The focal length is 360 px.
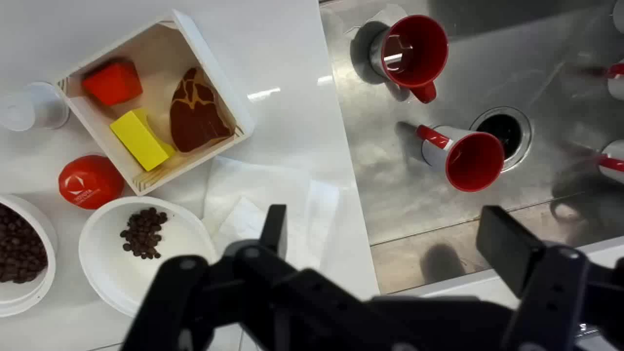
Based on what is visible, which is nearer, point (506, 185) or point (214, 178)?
point (214, 178)

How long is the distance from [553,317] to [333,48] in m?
0.53

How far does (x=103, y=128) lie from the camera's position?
0.36m

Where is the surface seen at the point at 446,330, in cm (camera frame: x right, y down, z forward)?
(3.1, 3.6, 8.5)

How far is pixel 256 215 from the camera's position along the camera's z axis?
16.36 inches

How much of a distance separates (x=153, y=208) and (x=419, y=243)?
18.40 inches

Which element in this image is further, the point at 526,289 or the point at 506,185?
the point at 506,185

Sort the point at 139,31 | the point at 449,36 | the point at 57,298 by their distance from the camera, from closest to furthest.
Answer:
the point at 139,31 < the point at 57,298 < the point at 449,36

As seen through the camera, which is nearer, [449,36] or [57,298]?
[57,298]

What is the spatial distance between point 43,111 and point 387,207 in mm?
510

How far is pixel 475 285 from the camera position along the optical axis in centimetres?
53.0

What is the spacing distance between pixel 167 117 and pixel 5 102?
0.470 feet

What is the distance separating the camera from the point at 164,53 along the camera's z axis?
37.7cm

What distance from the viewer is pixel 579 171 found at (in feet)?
2.13

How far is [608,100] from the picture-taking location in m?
0.61

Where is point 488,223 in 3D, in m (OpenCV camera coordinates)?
(0.074, 0.020, 0.152)

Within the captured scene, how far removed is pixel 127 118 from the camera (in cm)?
36.9

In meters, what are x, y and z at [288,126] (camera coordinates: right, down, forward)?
(-0.031, -0.058, 0.415)

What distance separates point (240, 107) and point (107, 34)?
155 mm

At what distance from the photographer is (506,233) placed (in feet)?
0.45

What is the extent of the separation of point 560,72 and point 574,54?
34 millimetres

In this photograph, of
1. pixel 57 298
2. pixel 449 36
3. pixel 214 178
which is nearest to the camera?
pixel 214 178

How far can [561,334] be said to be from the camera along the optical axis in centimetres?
7.3
